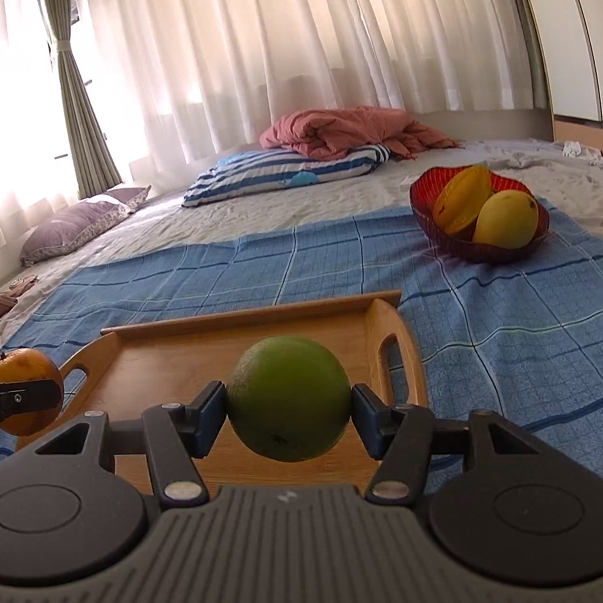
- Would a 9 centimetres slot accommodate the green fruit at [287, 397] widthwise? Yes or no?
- Yes
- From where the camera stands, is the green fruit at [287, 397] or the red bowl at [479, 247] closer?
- The green fruit
